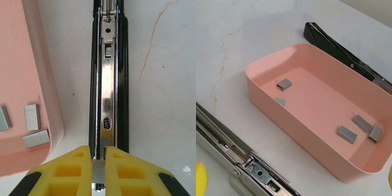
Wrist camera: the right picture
What lateral offset do the fingertips have to make up to be aligned with the slim black bar seen at (323, 37)?
1) left: 4.9 centimeters
2) right: 4.9 centimeters
2)

Could you tell me how far to the left or right the silver-grey sprung rail seen at (205, 123) is from the fingers?
1) left: 8.7 centimeters
2) right: 8.7 centimeters
1)

do i go right to grab the staples seen at (347, 134)?
1) Yes
2) No
1)

how far is the tray seen at (299, 127) away from the gripper tips
1) 9.4 centimeters
2) 6.1 centimeters
1)

in gripper-cam coordinates, is the slim black bar seen at (323, 37) an up move or a down move?
1) down
2) up
2)

